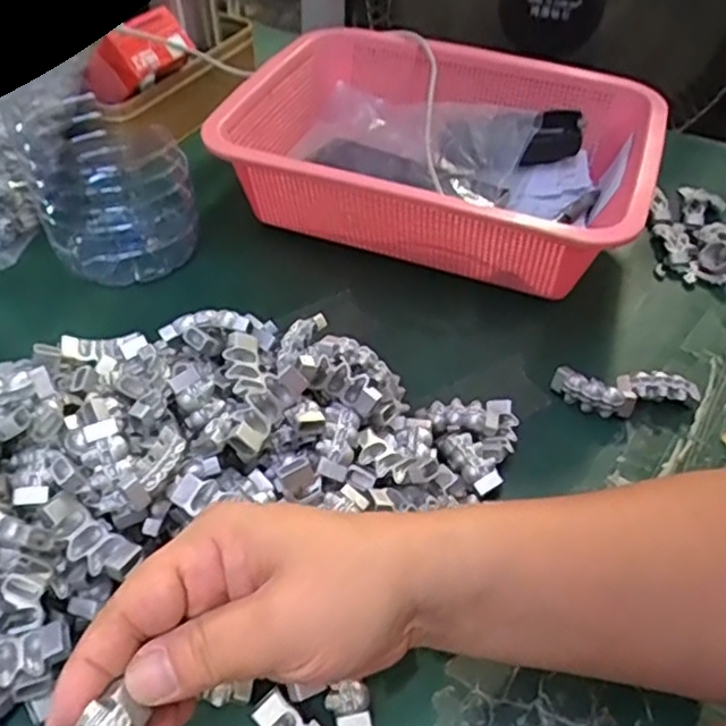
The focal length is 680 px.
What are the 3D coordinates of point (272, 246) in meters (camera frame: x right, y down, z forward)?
(-0.068, -0.088, 0.516)

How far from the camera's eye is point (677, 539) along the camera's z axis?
272 mm

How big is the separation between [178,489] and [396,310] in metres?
0.226

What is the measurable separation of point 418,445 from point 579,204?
0.269 meters

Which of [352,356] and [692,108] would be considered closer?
[352,356]

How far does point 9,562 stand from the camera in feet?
0.936

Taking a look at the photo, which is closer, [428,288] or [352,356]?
[352,356]

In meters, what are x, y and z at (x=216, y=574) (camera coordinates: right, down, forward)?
(-0.047, 0.068, 0.220)

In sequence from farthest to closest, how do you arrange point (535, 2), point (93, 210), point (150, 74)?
point (535, 2)
point (150, 74)
point (93, 210)

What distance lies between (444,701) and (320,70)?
0.492 m

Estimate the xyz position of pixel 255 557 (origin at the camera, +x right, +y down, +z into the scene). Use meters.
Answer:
(-0.034, 0.062, 0.219)

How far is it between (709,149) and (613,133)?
15.7 centimetres

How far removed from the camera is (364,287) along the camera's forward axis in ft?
1.602

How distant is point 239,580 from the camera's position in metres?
0.221

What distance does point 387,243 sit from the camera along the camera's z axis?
490mm

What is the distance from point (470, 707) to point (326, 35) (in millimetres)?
509

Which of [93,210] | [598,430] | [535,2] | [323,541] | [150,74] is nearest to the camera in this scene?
[323,541]

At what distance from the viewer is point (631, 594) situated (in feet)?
0.853

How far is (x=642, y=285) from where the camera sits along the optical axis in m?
0.499

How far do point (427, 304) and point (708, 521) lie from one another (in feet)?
0.822

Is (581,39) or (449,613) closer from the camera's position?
(449,613)

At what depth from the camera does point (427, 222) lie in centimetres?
44.8

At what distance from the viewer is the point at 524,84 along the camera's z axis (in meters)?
0.562
